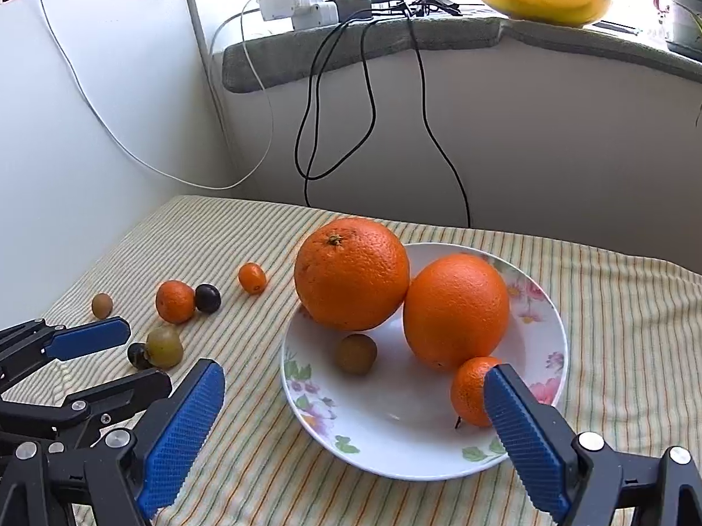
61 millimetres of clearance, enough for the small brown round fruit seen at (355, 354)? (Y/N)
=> Y
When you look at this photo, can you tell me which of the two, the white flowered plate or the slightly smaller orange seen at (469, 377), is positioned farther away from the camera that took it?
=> The farther one is the white flowered plate.
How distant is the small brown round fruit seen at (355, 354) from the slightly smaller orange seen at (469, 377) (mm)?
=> Around 78 millimetres.
